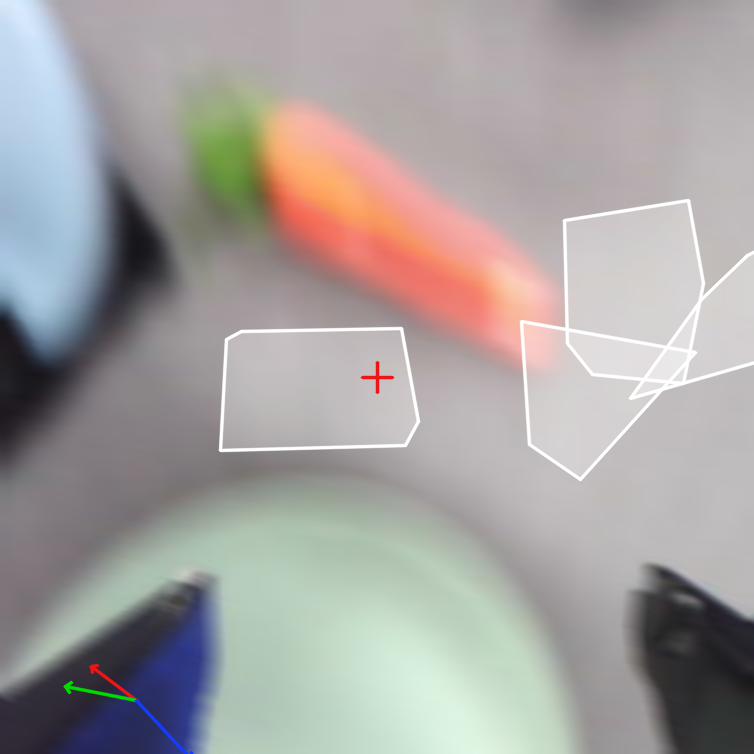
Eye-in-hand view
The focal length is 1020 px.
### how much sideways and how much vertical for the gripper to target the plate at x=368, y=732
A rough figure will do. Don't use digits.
Two centimetres to the left and sixteen centimetres down

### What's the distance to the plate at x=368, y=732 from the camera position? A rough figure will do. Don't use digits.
Thirty-five centimetres

